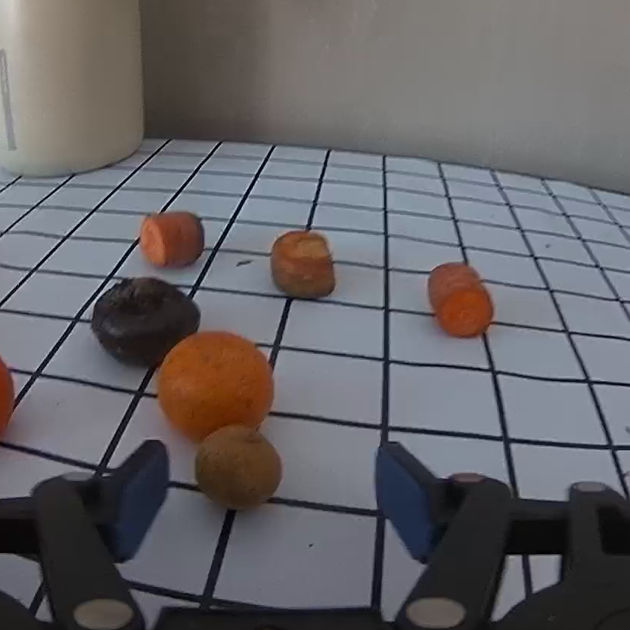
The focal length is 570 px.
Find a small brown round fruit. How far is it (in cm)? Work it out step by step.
Location: (238, 465)
Edge pixels: (193, 467), (282, 467)
Apparent size = 282 - 193 = 89 px
True size ≈ 2.7 cm
Distance = focal length · true size / apparent size = 570 · 2.7 / 89 = 17.3 cm
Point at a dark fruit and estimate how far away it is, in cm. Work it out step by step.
Location: (146, 321)
Edge pixels: (107, 352), (176, 286)
Apparent size = √((176 - 107)² + (352 - 286)²) = 95 px
True size ≈ 3.9 cm
Distance = focal length · true size / apparent size = 570 · 3.9 / 95 = 23.4 cm
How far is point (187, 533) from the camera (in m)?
0.164
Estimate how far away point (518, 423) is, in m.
0.206
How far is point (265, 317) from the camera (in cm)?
26.1
